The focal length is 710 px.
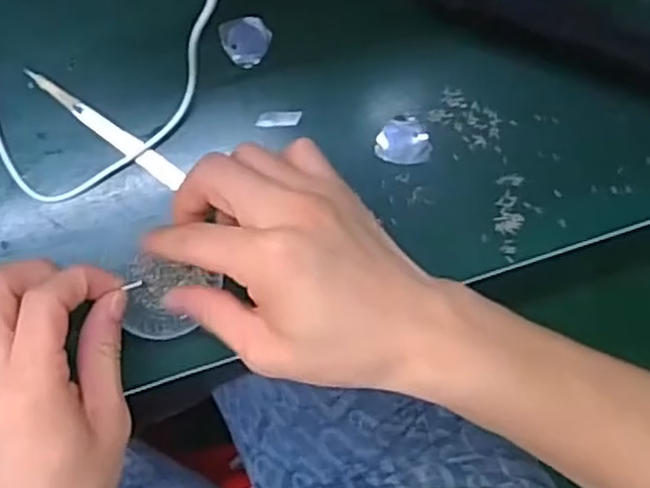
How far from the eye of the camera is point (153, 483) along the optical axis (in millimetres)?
603

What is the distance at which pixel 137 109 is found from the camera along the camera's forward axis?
41.2cm

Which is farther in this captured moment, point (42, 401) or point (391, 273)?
point (391, 273)

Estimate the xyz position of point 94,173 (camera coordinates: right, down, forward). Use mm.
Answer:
(-140, -43, 411)

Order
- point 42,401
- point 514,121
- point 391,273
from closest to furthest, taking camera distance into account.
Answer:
point 42,401 → point 391,273 → point 514,121

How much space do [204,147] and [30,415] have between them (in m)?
0.190

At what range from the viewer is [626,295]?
143.2 cm

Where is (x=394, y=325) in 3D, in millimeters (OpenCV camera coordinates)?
(28, 33, 319)

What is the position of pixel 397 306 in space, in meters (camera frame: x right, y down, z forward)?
(0.030, 0.025, 0.323)

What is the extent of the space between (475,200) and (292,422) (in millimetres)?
238

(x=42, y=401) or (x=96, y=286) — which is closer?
(x=42, y=401)

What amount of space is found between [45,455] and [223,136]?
20.9 centimetres

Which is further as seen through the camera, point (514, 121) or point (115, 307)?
point (514, 121)

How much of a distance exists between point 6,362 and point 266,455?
0.324 meters

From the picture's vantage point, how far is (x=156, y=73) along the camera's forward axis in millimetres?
415

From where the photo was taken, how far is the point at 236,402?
61.3 cm

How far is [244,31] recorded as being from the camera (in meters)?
0.424

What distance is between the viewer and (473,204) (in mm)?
444

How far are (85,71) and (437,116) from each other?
8.58 inches

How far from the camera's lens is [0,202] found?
1.326ft

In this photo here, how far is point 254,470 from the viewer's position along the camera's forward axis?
0.605 metres

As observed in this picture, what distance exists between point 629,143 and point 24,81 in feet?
1.226

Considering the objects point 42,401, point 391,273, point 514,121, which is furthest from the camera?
point 514,121
